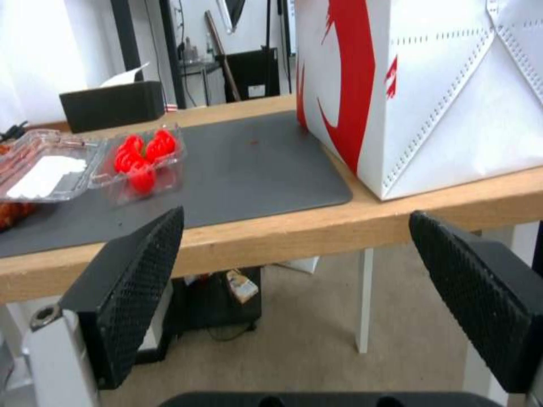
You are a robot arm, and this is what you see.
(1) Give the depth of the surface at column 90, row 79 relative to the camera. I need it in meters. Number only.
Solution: 0.818
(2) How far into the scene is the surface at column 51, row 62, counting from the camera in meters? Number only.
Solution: 0.734
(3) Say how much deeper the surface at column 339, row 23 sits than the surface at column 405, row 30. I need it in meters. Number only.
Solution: 0.065
